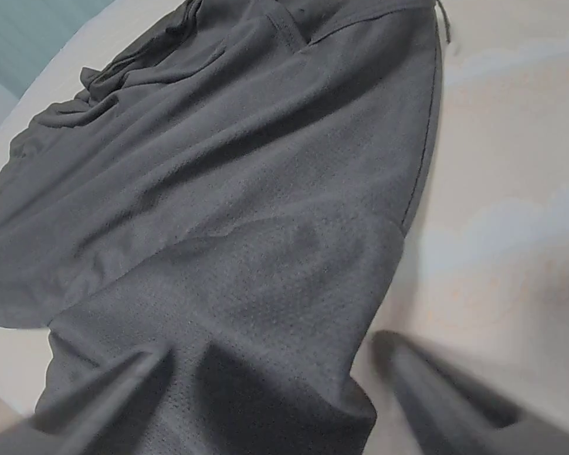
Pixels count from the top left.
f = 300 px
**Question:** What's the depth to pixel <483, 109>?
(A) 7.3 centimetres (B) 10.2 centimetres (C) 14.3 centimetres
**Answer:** (B)

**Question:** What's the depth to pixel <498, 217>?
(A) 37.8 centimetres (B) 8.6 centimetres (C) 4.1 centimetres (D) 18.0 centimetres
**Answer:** (B)

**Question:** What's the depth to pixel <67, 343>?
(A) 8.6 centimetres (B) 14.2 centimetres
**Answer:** (B)

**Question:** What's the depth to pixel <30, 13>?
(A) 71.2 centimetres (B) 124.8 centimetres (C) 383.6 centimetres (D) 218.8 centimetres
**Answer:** (B)

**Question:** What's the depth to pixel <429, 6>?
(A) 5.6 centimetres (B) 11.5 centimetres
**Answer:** (B)

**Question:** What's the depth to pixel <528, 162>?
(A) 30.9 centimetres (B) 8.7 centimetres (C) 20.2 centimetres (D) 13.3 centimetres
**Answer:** (B)

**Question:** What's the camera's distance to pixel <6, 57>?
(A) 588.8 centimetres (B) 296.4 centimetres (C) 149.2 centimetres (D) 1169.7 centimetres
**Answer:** (C)

